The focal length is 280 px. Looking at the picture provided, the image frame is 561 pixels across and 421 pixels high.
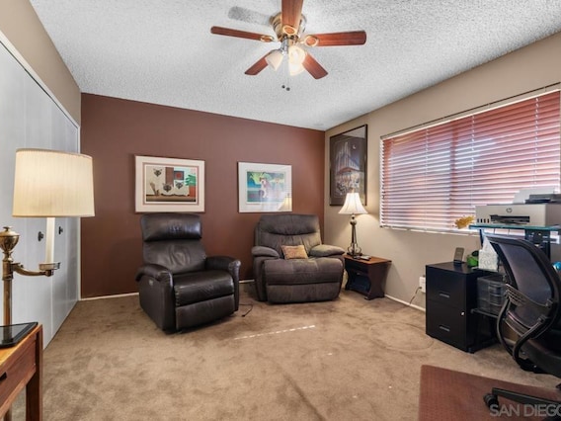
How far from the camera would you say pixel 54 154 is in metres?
1.18

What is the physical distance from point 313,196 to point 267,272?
1951mm

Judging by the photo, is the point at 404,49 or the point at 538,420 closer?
the point at 538,420

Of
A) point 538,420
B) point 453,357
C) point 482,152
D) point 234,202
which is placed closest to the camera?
point 538,420

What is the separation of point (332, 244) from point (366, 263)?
49.7 inches

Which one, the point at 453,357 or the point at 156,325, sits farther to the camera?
the point at 156,325

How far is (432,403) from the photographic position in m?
1.59

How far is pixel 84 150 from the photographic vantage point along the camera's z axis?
3.42 metres

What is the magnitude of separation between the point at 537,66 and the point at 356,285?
9.35ft

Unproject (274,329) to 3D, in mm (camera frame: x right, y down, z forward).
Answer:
(-53, 1097, 2616)

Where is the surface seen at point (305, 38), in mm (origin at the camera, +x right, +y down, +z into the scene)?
(173, -1150, 1885)

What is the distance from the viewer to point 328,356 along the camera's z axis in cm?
213

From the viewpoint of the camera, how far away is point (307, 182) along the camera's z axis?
4.75m

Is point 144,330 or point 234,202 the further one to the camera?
point 234,202

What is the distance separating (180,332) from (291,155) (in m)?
3.05

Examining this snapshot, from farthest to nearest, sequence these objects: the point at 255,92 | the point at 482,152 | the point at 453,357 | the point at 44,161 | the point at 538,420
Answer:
the point at 255,92, the point at 482,152, the point at 453,357, the point at 538,420, the point at 44,161

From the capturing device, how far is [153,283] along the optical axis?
2.64 m

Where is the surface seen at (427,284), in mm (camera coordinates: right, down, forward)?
(1339, 669, 2519)

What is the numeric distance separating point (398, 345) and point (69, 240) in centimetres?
329

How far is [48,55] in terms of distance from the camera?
7.61 feet

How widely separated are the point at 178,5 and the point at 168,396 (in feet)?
8.11

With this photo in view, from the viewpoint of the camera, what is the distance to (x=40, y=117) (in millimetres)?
2178

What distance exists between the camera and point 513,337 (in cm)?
232
